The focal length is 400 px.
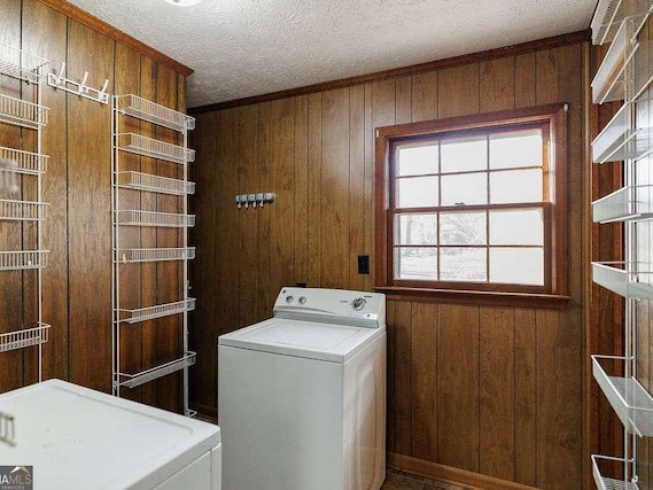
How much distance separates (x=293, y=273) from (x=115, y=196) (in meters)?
1.22

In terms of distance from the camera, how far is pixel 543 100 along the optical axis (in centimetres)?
212

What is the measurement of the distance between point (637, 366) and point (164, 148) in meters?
2.43

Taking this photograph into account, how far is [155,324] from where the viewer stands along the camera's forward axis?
2.30 meters

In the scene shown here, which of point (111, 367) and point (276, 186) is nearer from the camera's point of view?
point (111, 367)

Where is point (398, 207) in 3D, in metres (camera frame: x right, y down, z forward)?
(0.47, -0.24, 2.54)

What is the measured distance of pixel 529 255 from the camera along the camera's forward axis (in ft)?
7.25

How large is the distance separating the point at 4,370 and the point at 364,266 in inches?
73.1

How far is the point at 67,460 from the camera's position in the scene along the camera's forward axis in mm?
894

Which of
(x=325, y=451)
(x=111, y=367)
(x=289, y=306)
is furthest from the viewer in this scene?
(x=289, y=306)

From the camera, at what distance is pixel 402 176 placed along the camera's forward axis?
2.55m

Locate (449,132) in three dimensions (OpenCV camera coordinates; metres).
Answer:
(0.74, -0.68, 2.38)

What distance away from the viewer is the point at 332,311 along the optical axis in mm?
2367

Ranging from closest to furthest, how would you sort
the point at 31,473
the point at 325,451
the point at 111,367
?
the point at 31,473 < the point at 325,451 < the point at 111,367

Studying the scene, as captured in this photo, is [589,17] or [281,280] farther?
[281,280]

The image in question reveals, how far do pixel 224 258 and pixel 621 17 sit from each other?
2634 millimetres

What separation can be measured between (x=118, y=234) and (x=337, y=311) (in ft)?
4.20

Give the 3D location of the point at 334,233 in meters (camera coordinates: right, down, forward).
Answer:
(0.05, -0.08, 2.66)

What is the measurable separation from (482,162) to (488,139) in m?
0.13

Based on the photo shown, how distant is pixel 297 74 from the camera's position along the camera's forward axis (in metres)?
2.55

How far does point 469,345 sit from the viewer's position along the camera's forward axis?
227 cm

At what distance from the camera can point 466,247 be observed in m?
2.36

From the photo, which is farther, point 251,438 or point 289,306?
point 289,306
